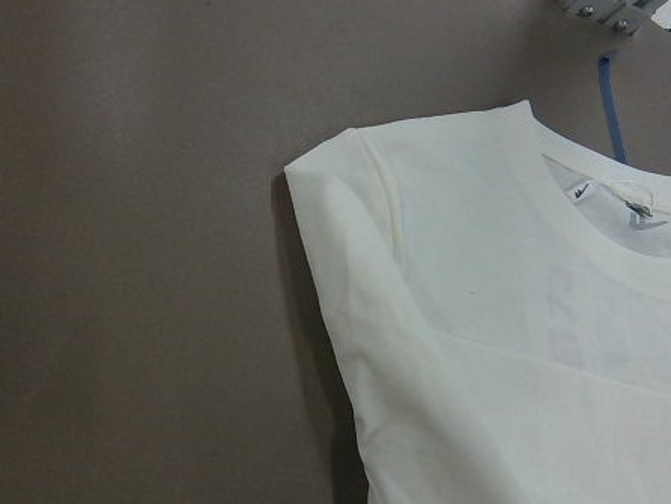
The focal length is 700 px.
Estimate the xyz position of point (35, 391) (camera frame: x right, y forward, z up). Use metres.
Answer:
(-0.107, 0.243, -0.050)

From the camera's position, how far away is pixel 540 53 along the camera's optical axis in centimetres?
46.4

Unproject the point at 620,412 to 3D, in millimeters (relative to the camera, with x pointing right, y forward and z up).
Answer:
(145, 369, -82)

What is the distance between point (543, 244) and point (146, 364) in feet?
0.761

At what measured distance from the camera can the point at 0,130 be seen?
0.273 m

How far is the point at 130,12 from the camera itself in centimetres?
32.4

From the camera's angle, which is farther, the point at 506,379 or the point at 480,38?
the point at 480,38

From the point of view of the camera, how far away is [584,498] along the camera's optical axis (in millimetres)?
335

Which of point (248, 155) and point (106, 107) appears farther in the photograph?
point (248, 155)

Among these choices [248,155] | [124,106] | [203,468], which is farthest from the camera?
[248,155]

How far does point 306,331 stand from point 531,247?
0.150 metres

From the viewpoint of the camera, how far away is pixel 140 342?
26.8 centimetres

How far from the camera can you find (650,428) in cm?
37.5

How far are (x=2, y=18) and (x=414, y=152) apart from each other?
0.210 metres

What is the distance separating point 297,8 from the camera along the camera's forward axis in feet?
1.239

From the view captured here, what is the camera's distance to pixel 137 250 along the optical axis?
0.282 m

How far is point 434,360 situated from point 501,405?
0.067 m

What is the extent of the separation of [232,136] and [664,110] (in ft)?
1.099

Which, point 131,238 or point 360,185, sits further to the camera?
point 360,185

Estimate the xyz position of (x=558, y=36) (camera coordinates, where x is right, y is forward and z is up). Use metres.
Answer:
(0.149, 0.479, 0.145)

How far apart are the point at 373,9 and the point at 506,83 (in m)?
0.095

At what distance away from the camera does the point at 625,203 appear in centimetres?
44.3

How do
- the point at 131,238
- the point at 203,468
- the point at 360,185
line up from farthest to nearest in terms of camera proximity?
1. the point at 360,185
2. the point at 131,238
3. the point at 203,468
